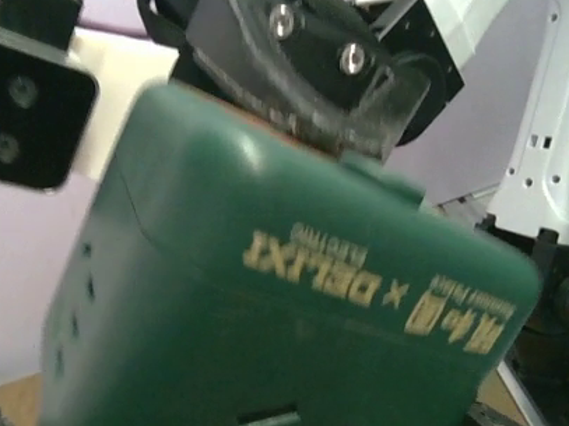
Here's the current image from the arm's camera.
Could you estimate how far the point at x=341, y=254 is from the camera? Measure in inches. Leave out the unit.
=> 2.5
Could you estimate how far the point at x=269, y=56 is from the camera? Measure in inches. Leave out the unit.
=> 4.6
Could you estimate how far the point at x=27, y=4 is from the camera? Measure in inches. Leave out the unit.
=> 6.0
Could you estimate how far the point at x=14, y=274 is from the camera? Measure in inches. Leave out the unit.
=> 29.4
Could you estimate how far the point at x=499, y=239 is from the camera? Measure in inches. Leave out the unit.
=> 17.0
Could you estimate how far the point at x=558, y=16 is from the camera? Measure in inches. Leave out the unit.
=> 15.9
